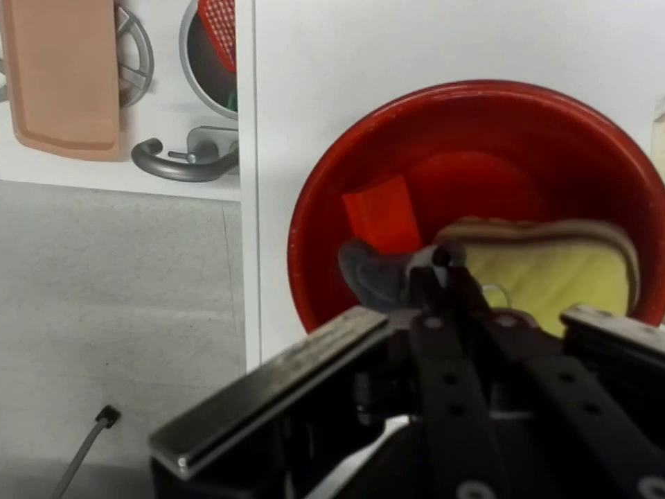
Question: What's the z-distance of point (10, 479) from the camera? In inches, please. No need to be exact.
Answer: 66 in

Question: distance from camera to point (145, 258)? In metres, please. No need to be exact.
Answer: 1.28 m

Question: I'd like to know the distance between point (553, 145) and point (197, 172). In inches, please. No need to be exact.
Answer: 16 in

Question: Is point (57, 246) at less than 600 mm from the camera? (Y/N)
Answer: N

